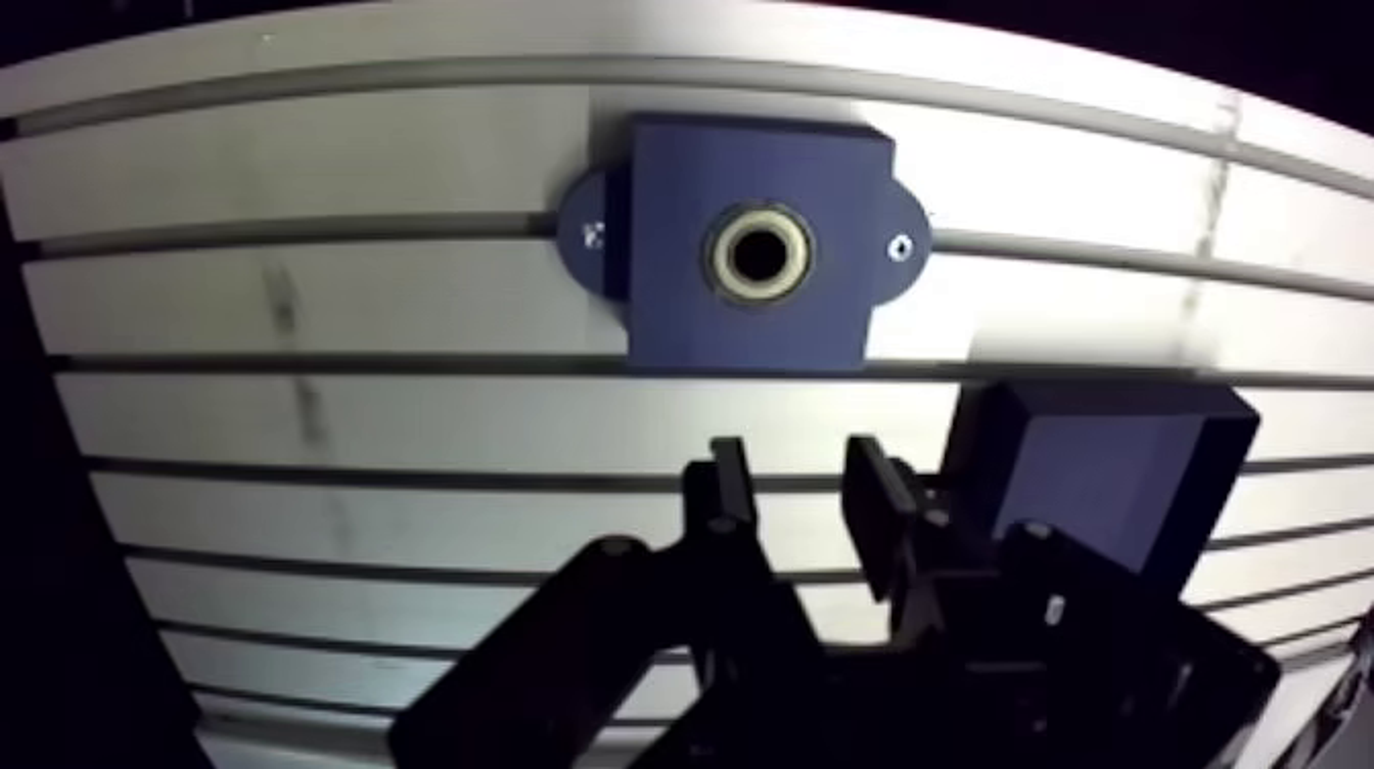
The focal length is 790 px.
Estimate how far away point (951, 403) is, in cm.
28.1
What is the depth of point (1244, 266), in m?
0.261
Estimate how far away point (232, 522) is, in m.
0.297
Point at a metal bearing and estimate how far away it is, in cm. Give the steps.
Location: (761, 246)
Opposite edges: (706, 254), (812, 254)
Apparent size = 812 - 706 = 106 px
Real size ≈ 3.1 cm
Depth = focal length * real size / apparent size = 790 * 3.1 / 106 = 23.1 cm
